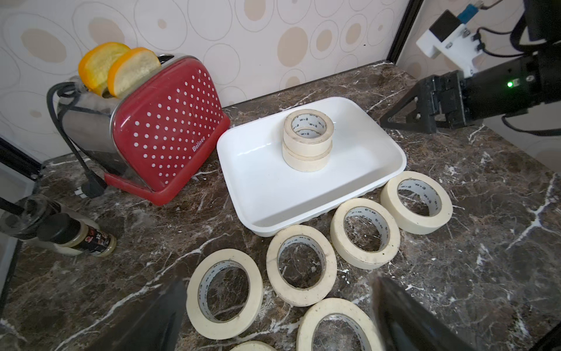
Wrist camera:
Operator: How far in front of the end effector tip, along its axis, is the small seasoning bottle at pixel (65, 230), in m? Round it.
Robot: 0.16 m along the approach axis.
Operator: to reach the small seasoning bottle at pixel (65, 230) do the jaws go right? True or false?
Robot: False.
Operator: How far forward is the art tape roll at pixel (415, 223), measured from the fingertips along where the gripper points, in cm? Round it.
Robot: About 22 cm along the axis.
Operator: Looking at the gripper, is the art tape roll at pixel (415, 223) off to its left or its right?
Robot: Right, I think.
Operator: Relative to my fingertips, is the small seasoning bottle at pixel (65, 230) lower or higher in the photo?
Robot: The small seasoning bottle at pixel (65, 230) is higher in the photo.
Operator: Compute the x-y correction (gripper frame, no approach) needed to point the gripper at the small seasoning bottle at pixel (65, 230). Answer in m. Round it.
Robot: Go 0.32 m left and 0.11 m down.
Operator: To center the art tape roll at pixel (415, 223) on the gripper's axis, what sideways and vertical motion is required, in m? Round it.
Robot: It's 0.25 m right and 0.14 m down in the gripper's frame.
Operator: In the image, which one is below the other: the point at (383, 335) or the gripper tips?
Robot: The point at (383, 335) appears below the gripper tips in the image.
